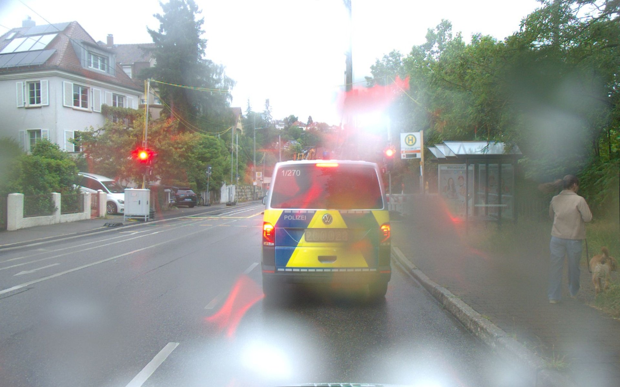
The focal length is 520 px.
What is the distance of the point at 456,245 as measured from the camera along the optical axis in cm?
1340

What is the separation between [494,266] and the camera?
990 cm

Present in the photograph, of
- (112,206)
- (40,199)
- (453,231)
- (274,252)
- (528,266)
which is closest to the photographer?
(274,252)

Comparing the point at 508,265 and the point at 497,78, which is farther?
the point at 497,78

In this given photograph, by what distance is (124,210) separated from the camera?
1037 inches

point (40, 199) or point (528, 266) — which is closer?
point (528, 266)

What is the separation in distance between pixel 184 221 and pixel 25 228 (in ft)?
23.4

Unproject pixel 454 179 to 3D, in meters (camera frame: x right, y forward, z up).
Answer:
(5.09, 19.08, 0.37)

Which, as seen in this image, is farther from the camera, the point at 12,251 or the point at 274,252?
the point at 12,251

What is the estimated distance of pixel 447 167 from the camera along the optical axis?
19073 millimetres

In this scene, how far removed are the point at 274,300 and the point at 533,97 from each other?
1015 cm

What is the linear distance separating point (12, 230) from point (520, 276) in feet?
51.9

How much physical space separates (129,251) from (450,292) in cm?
808

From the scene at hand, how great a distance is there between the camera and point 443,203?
19.1 meters

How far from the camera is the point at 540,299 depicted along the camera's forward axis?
22.2 feet

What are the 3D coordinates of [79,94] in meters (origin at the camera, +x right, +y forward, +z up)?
(-17.21, 38.06, 6.69)

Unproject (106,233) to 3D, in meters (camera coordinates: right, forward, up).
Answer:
(-7.09, 17.72, -1.39)

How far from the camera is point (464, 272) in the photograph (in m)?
9.31

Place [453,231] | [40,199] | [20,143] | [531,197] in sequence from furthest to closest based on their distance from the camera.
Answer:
[20,143]
[531,197]
[40,199]
[453,231]

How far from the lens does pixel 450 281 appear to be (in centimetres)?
854

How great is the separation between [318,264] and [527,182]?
58.8 ft

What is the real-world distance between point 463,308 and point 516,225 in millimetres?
7493

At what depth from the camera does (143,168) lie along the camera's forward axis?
2310 cm
